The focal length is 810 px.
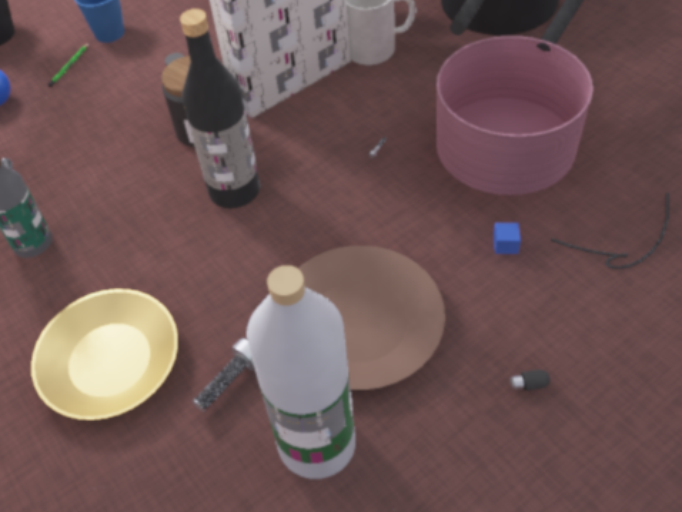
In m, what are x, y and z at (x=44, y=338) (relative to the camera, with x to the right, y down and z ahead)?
(-0.371, 0.104, 0.994)

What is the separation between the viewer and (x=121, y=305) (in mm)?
1027

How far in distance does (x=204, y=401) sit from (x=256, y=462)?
0.296ft

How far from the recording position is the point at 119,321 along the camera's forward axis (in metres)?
1.02

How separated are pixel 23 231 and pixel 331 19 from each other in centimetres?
55.3

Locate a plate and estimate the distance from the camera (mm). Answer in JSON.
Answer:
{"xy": [104, 354], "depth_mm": 998}

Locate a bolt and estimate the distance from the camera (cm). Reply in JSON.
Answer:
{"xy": [226, 375], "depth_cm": 94.5}

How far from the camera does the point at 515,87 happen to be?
1.21 meters

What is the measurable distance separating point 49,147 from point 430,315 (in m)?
0.66

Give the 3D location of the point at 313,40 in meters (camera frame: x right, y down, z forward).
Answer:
(-0.043, -0.330, 1.226)

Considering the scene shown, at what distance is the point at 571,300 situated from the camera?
101.4 cm

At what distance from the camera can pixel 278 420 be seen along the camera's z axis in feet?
2.62

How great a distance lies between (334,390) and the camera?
76.1cm

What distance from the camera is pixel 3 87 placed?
127.1cm

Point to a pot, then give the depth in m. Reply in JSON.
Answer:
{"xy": [515, 103], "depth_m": 1.223}

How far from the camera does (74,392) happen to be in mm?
964
